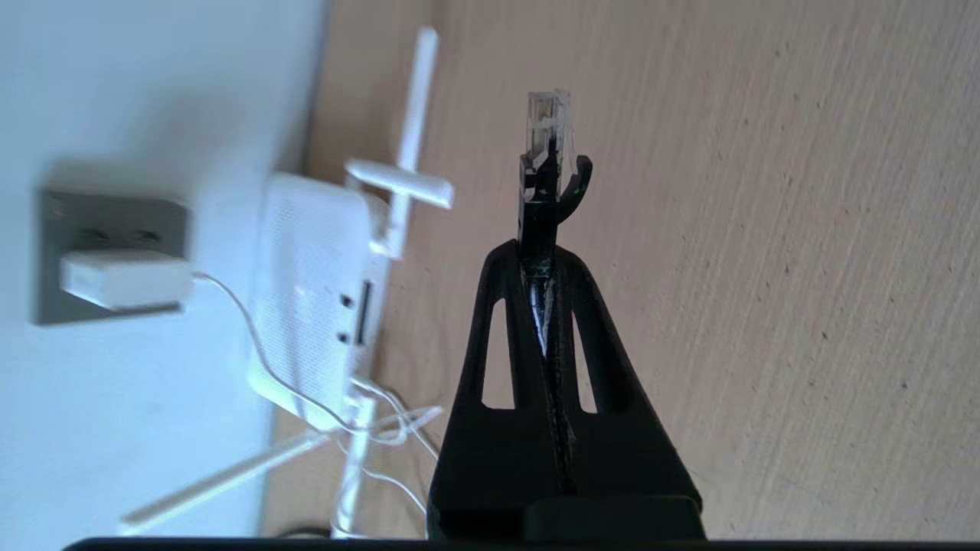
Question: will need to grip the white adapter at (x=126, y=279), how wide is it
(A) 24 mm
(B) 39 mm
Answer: (B)

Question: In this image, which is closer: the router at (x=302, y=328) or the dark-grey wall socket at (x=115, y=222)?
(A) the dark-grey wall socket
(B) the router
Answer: (A)

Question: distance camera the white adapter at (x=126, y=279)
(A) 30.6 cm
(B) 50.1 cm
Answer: (A)

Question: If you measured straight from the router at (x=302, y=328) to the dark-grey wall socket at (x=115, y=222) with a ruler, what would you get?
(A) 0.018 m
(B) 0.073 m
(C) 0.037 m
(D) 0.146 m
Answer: (D)

